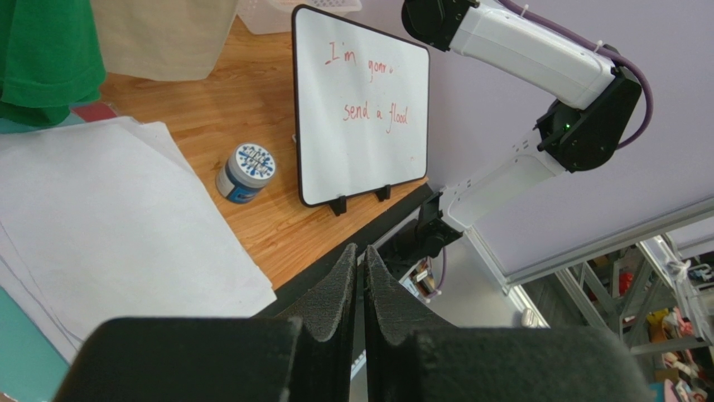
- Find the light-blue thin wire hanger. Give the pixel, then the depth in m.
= no light-blue thin wire hanger visible
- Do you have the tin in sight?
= yes
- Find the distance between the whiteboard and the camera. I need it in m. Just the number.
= 0.650
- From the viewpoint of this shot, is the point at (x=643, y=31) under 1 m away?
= yes
